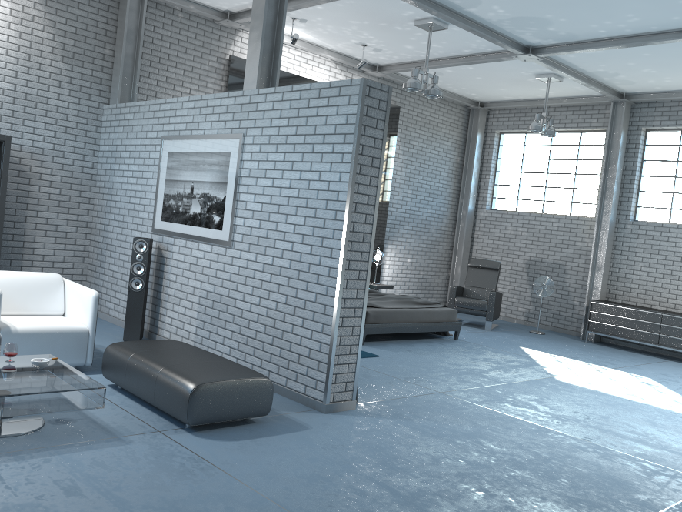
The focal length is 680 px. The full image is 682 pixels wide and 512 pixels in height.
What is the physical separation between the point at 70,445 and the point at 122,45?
556 centimetres

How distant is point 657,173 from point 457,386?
634 cm

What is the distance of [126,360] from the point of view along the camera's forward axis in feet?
16.1

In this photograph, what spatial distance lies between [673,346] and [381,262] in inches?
179

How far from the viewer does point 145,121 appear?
24.5ft

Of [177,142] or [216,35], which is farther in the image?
[216,35]

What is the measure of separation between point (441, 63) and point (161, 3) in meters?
4.00

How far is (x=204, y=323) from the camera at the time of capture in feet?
20.9

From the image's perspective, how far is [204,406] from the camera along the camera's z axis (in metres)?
4.34

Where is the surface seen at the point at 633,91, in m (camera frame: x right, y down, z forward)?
(4.57, -2.57, 10.55)

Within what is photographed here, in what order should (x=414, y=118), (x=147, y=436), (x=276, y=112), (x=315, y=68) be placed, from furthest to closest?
(x=414, y=118) → (x=315, y=68) → (x=276, y=112) → (x=147, y=436)

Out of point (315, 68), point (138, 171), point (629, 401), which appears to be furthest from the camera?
point (315, 68)

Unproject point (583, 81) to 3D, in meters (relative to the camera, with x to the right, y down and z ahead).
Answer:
(3.55, -2.54, 9.90)

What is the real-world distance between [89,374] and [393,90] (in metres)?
7.73

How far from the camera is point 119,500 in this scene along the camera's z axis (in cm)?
325

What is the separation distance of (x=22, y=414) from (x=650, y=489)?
3.76m

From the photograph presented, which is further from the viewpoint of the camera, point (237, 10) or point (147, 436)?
point (237, 10)

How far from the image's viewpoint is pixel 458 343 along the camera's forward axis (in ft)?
30.3

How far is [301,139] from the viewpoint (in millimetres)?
5478

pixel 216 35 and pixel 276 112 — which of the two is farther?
pixel 216 35

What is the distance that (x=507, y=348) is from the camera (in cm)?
924

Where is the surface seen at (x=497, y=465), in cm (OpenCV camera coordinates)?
(101, 134, 436)

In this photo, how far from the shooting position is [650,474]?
14.8ft
